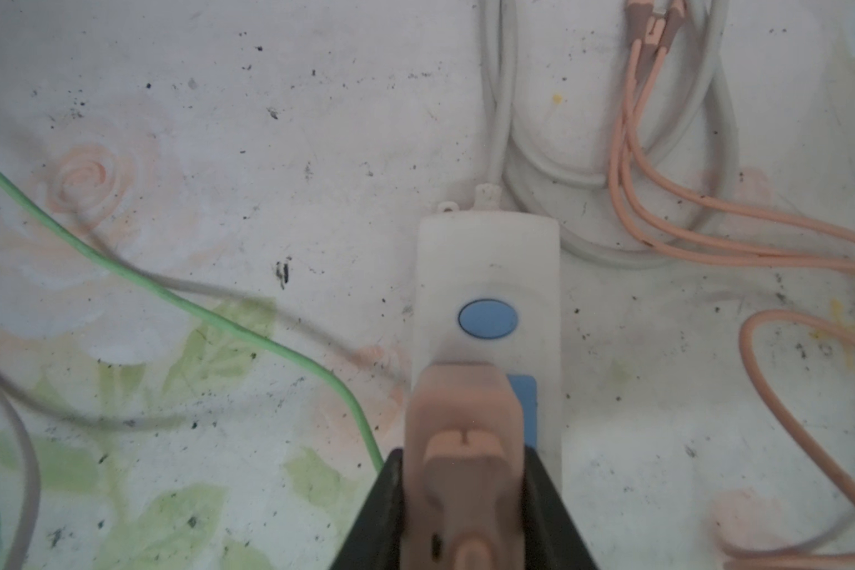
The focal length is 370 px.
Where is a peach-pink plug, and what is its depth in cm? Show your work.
Pixel: (462, 423)
Edge pixels: (403, 466), (524, 466)
Size in pixels = 524 − 403 = 121 px
Physical size ≈ 2.7 cm
Depth = focal length × physical size ÷ size in pixels = 370 × 2.7 ÷ 121 = 8.3 cm
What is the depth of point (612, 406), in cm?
15.1
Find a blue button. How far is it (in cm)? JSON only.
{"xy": [487, 319], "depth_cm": 12.5}
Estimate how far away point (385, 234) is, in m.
0.16
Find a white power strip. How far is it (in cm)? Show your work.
Pixel: (488, 261)
Edge pixels: (410, 348), (561, 348)
Size in pixels = 561 − 410 = 151 px
Physical size ≈ 5.0 cm
Depth = focal length × physical size ÷ size in pixels = 370 × 5.0 ÷ 151 = 12.3 cm
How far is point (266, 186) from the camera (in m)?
0.16
